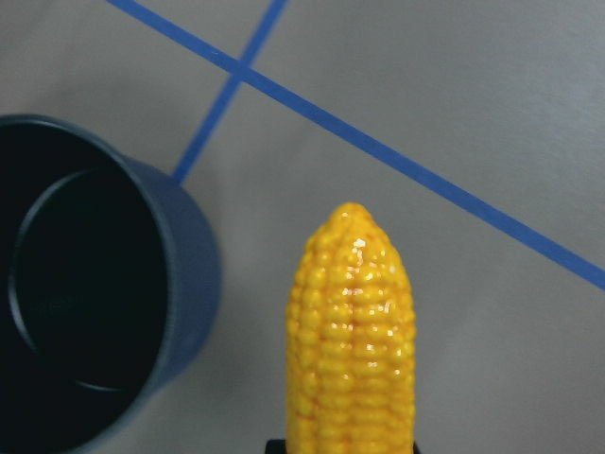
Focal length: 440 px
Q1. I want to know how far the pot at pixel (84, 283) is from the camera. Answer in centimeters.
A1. approx. 30.3 cm

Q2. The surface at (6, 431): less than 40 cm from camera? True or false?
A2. true

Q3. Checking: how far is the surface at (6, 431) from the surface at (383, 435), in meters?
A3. approx. 0.244 m

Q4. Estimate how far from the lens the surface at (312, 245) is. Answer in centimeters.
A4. approx. 13.2 cm

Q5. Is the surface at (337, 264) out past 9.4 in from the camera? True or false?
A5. false

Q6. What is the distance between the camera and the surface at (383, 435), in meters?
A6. approx. 0.116 m

